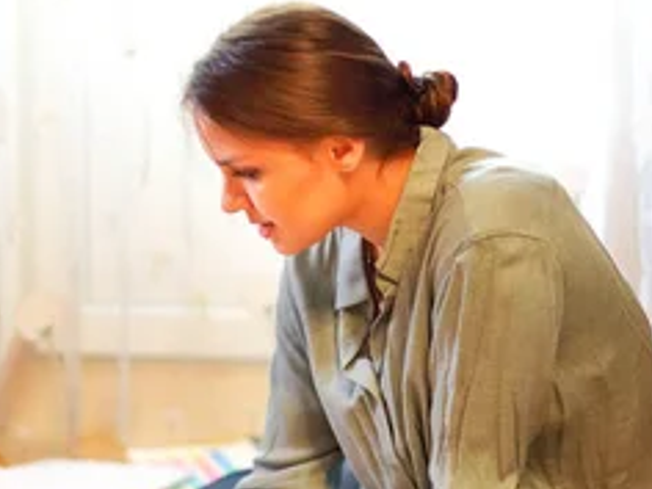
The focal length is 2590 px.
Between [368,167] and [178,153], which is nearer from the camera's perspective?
[368,167]

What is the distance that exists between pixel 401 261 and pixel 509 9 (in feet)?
3.43

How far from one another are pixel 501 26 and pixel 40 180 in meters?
0.65

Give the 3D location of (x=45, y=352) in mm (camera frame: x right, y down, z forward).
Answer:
(-380, 146, 3506)

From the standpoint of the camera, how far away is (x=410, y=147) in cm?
241

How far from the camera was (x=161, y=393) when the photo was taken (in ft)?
11.5

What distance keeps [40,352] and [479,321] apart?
4.31 ft

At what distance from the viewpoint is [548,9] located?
3.38m

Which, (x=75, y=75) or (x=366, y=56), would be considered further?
(x=75, y=75)

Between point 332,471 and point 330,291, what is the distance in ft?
0.64

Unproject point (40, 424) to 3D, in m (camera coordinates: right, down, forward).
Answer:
(-0.38, 0.24, 3.48)

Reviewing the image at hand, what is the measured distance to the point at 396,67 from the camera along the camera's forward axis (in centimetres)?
245

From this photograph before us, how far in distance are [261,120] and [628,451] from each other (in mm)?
486

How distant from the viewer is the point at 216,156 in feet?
7.66

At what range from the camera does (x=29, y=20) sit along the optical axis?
3387mm

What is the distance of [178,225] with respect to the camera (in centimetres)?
347

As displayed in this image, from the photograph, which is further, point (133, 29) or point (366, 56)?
point (133, 29)

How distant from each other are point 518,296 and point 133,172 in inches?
47.5

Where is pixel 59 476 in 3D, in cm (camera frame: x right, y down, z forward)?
(-34, 29, 326)

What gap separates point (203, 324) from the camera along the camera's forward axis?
3.51 metres

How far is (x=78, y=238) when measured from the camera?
11.2 feet
